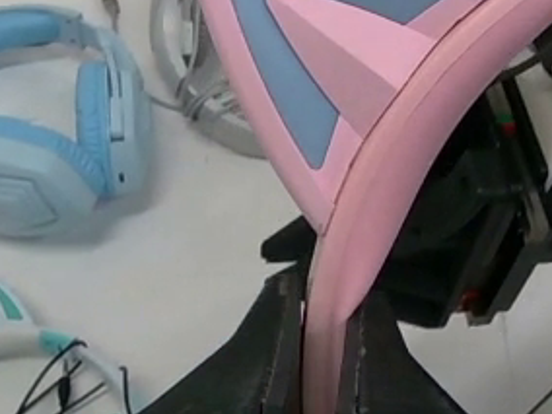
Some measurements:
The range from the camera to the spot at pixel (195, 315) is 24 in.
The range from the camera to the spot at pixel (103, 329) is 23 in.
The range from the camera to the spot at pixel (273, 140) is 5 in.
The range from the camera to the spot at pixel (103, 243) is 24 in.
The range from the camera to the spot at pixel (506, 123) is 10 in.
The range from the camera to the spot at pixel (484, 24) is 5 in.
